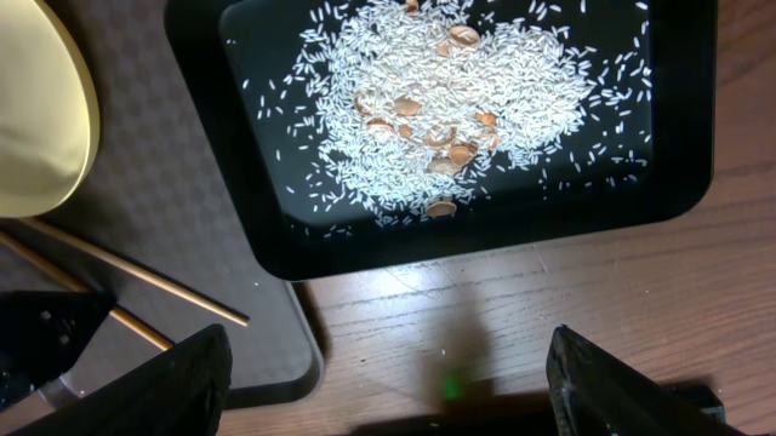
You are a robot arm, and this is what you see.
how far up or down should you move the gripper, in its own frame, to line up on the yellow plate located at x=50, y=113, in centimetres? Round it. The up/down offset of the yellow plate located at x=50, y=113 from the tool axis, in the tool frame, is 2 cm up.
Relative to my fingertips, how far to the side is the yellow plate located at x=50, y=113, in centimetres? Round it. Roughly 25 cm to the left for the yellow plate located at x=50, y=113.
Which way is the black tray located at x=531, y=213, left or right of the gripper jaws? Right, that's it.
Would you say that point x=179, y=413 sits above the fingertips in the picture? No.
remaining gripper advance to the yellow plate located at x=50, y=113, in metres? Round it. Around 0.22 m to go.
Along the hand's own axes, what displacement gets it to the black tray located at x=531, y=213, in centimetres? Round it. In the end effector's own frame, reaching the black tray located at x=531, y=213 takes a move of 10 cm to the right, 4 cm down and 17 cm forward.
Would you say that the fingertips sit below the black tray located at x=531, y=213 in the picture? Yes.
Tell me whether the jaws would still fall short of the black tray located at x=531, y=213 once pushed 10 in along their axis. no
